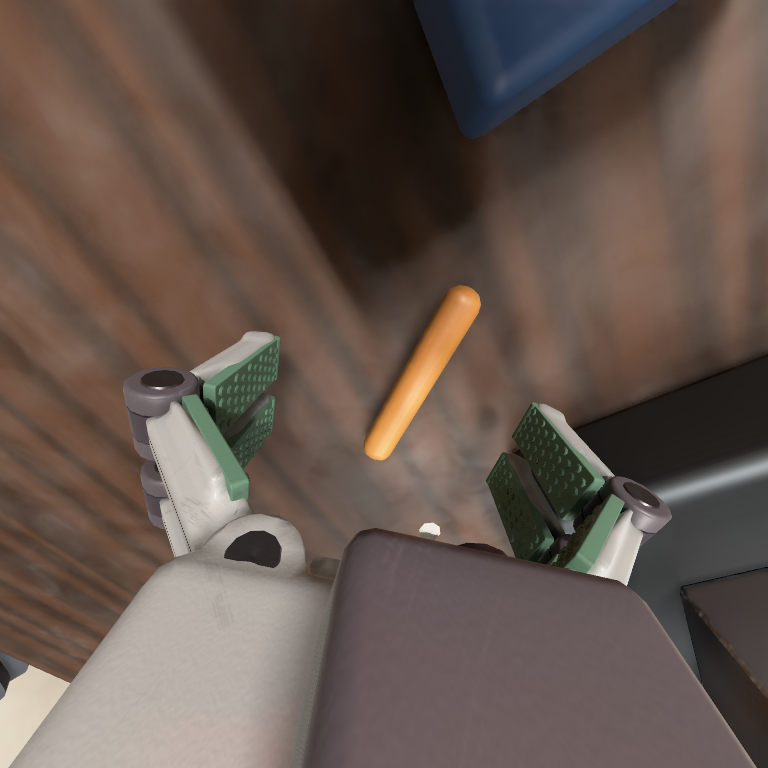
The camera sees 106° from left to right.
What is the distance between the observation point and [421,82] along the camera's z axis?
108 millimetres

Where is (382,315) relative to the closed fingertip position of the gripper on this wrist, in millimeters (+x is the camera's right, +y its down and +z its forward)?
(-6, -51, 13)

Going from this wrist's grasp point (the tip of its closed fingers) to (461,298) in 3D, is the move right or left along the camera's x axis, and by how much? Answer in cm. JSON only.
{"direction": "right", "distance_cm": 2.9}

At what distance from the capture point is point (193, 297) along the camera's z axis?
14.8cm

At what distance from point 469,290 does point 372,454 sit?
102 mm

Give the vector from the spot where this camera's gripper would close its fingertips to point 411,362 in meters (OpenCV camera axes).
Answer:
(0.009, -0.026, 0.010)

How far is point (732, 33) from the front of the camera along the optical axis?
0.327ft

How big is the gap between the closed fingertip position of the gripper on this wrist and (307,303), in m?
0.073

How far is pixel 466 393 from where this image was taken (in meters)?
0.166

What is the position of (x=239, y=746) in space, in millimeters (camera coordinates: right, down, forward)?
(-14, 35, 27)

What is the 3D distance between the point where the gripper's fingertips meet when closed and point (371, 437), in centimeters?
3.6

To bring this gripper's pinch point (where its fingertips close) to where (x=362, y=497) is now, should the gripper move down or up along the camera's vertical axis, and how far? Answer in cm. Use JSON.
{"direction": "down", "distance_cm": 6.7}

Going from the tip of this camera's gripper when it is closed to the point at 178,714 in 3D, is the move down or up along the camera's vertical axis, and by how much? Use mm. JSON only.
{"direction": "down", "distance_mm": 17}

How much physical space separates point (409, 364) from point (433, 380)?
0.015 meters

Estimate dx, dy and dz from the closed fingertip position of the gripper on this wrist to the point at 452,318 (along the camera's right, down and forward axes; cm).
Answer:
(2.6, -4.5, -0.5)

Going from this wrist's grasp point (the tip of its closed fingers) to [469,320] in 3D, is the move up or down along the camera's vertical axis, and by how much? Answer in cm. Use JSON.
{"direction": "up", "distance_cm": 4.4}

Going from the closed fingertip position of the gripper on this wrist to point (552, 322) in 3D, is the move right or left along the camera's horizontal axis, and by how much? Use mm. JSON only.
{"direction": "right", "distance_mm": 81}

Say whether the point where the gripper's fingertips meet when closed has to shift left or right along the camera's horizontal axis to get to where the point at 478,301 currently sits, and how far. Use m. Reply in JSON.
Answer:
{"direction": "right", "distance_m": 0.037}

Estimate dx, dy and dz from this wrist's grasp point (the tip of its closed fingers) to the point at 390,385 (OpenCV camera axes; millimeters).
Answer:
(-1, -14, 30)

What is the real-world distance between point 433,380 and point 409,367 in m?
0.014
